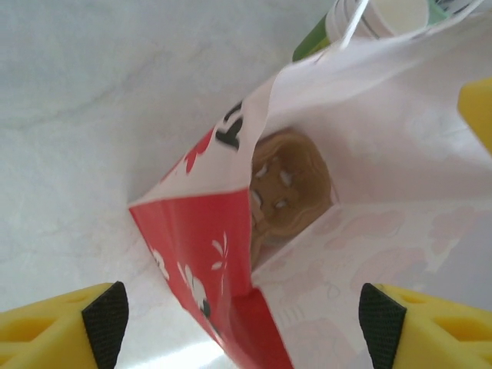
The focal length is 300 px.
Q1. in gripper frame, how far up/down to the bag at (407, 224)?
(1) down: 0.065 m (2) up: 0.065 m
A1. 1

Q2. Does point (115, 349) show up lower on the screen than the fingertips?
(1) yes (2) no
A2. 1

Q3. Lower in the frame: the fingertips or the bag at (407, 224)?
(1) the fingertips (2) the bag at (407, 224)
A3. 1

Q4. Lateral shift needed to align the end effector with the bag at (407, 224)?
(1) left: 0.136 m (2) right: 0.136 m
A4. 2

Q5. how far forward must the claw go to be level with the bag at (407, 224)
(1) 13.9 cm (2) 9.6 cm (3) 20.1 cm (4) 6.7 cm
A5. 1

